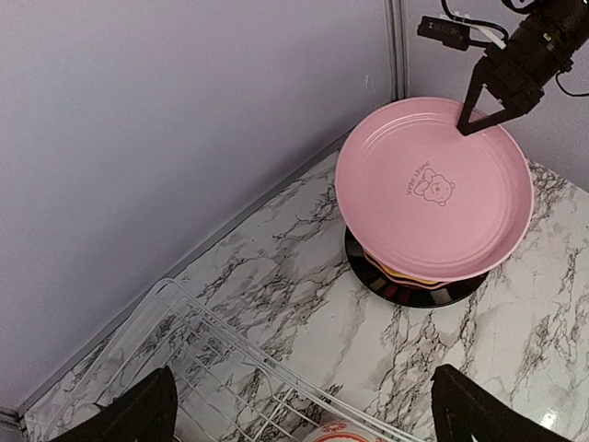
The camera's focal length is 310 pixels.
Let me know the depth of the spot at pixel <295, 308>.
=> Maybe 0.429 m.
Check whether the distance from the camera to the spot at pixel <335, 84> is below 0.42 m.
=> No.
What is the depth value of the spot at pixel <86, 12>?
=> About 0.245 m.
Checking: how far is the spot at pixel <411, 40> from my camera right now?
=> Estimated at 0.585 m.
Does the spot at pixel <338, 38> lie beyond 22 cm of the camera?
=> Yes.
